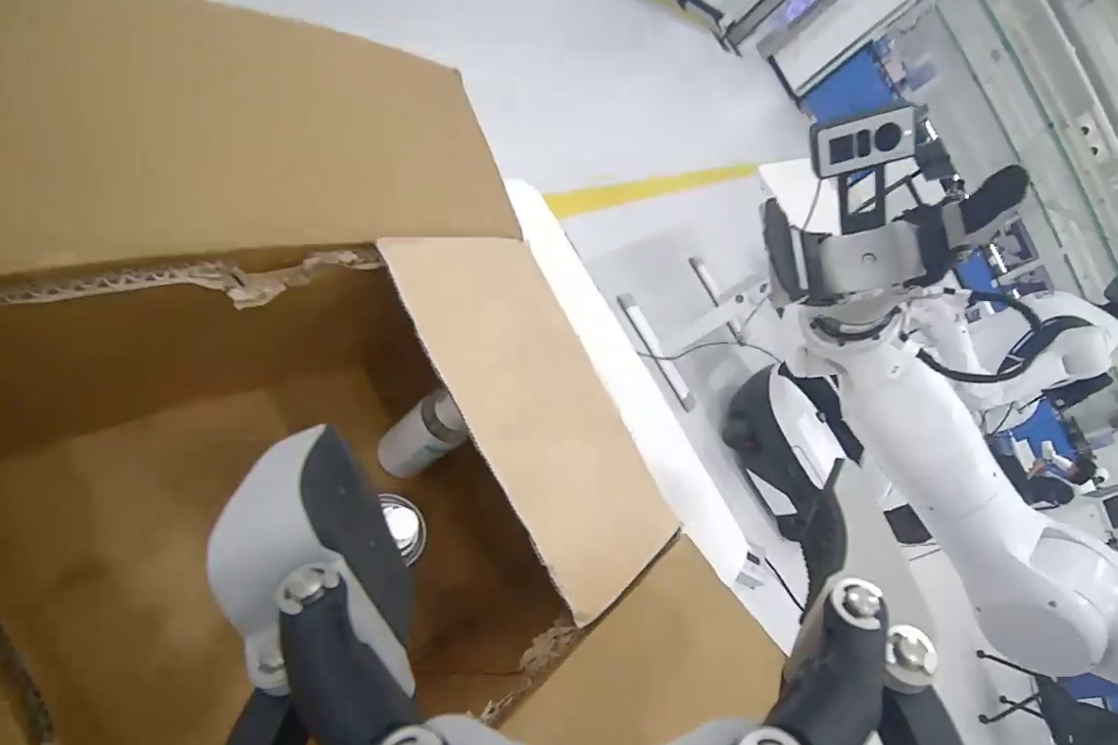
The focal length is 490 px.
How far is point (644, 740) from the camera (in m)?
0.247
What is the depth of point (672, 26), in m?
3.681
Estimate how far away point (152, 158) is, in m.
0.183
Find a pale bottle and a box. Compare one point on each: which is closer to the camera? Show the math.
Pale bottle: pixel (419, 433), depth ≈ 33.8 cm
Box: pixel (182, 154), depth ≈ 19.2 cm
Depths: 19.2 < 33.8
Answer: box
